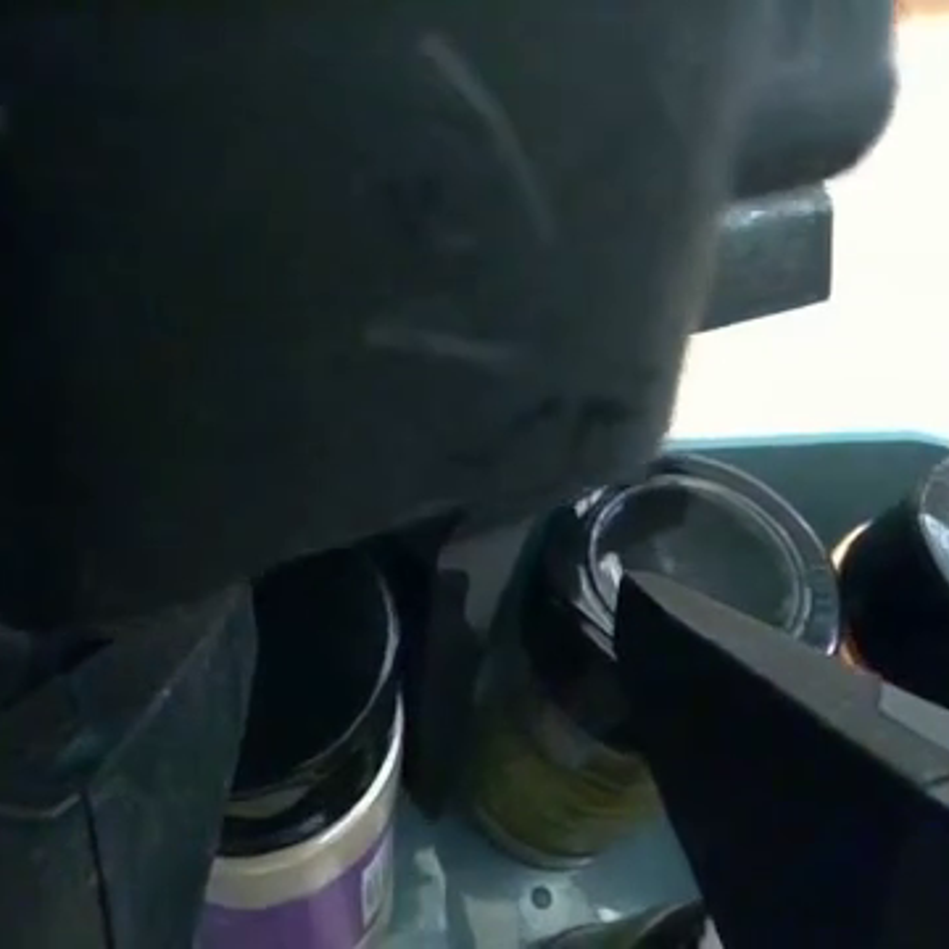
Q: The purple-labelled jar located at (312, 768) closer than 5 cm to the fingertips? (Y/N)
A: Y
